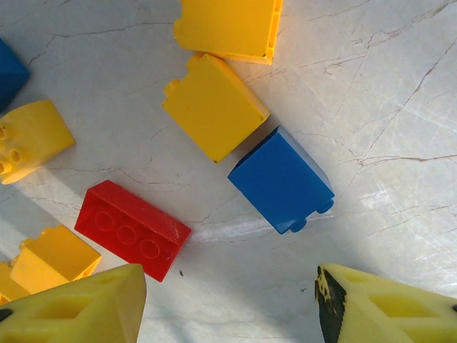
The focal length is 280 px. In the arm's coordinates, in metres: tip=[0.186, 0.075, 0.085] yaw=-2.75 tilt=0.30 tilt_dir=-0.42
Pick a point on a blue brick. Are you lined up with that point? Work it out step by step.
Blue brick: pixel (276, 176)
Spot straight below the gripper: (256, 200)
Error right in the image ≈ 0.013 m
Error up in the image ≈ 0.024 m
Image right, in the arm's axes = (cos(yaw), sin(yaw)) = (cos(-2.75), sin(-2.75)) = (-0.924, -0.382)
Image up, in the arm's axes = (-sin(yaw), cos(yaw)) = (0.382, -0.924)
Move = error right × image right + error up × image up = 0.013 × (-0.924, -0.382) + 0.024 × (0.382, -0.924) = (-0.003, -0.027) m
Target = tip + move = (0.186, 0.075) + (-0.003, -0.027) = (0.183, 0.048) m
Distance to move = √((-0.003)² + (-0.027)²) = 0.027 m
Lined up (within 0.02 m)? 0.027 ≥ 0.02, so no
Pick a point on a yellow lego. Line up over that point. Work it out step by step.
Yellow lego: pixel (211, 103)
Spot straight below the gripper: (256, 200)
Error right in the image ≈ -0.016 m
Error up in the image ≈ 0.056 m
Image right, in the arm's axes = (cos(yaw), sin(yaw)) = (cos(-2.75), sin(-2.75)) = (-0.924, -0.382)
Image up, in the arm's axes = (-sin(yaw), cos(yaw)) = (0.382, -0.924)
Move = error right × image right + error up × image up = -0.016 × (-0.924, -0.382) + 0.056 × (0.382, -0.924) = (0.036, -0.046) m
Target = tip + move = (0.186, 0.075) + (0.036, -0.046) = (0.222, 0.029) m
Distance to move = √(0.036² + (-0.046)²) = 0.058 m
Lined up already (within 0.02 m)? 0.058 ≥ 0.02, so no
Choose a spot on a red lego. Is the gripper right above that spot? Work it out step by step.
Red lego: pixel (138, 232)
Spot straight below the gripper: (256, 200)
Error right in the image ≈ -0.066 m
Error up in the image ≈ -0.016 m
Image right, in the arm's axes = (cos(yaw), sin(yaw)) = (cos(-2.75), sin(-2.75)) = (-0.924, -0.382)
Image up, in the arm's axes = (-sin(yaw), cos(yaw)) = (0.382, -0.924)
Move = error right × image right + error up × image up = -0.066 × (-0.924, -0.382) + (-0.016) × (0.382, -0.924) = (0.055, 0.040) m
Target = tip + move = (0.186, 0.075) + (0.055, 0.040) = (0.241, 0.115) m
Distance to move = √(0.055² + 0.040²) = 0.068 m
Lined up (within 0.02 m)? 0.068 ≥ 0.02, so no
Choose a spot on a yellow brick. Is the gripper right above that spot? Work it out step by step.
Yellow brick: pixel (237, 30)
Spot straight below the gripper: (256, 200)
Error right in the image ≈ -0.004 m
Error up in the image ≈ 0.085 m
Image right, in the arm's axes = (cos(yaw), sin(yaw)) = (cos(-2.75), sin(-2.75)) = (-0.924, -0.382)
Image up, in the arm's axes = (-sin(yaw), cos(yaw)) = (0.382, -0.924)
Move = error right × image right + error up × image up = -0.004 × (-0.924, -0.382) + 0.085 × (0.382, -0.924) = (0.036, -0.077) m
Target = tip + move = (0.186, 0.075) + (0.036, -0.077) = (0.222, -0.002) m
Distance to move = √(0.036² + (-0.077)²) = 0.085 m
Lined up (within 0.02 m)? 0.085 ≥ 0.02, so no
